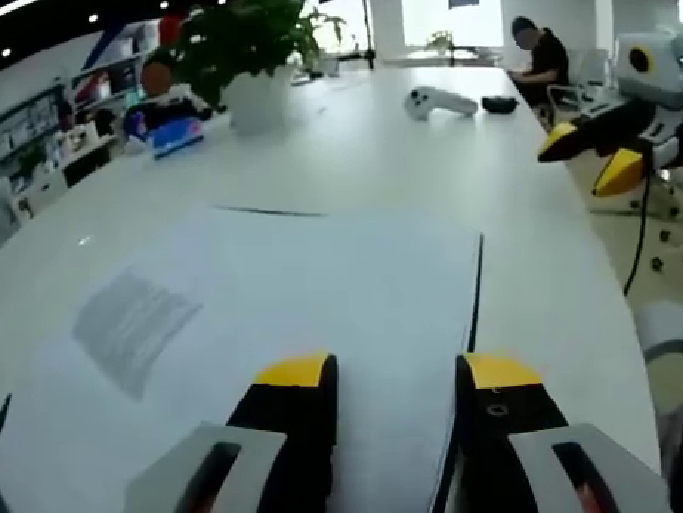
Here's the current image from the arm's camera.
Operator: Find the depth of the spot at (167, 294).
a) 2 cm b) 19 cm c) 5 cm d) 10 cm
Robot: b
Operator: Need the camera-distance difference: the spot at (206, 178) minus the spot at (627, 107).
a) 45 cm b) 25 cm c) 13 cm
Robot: b
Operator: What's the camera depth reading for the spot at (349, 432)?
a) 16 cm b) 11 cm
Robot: b
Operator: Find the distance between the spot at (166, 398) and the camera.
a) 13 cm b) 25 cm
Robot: a
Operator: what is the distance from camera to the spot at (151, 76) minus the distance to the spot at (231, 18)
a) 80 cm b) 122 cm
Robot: a
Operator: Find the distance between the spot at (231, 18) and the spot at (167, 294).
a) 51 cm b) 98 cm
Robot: a
